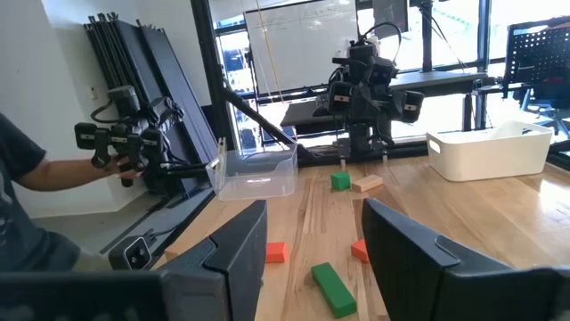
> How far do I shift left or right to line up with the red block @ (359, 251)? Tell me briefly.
Around 8.1 cm right.
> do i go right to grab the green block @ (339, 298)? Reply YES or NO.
YES
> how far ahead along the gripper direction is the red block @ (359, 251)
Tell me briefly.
23.0 cm.
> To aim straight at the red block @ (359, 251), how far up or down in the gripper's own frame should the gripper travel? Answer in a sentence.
Move 19.7 cm down.
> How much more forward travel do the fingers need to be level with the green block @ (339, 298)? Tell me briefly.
14.8 cm in the pointing direction.
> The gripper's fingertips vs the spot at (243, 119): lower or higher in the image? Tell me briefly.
In the image, the gripper's fingertips appear lower than the spot at (243, 119).
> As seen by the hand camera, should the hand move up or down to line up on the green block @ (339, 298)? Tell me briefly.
Down in the wrist-cam view.
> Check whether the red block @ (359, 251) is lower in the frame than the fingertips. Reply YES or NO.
YES.
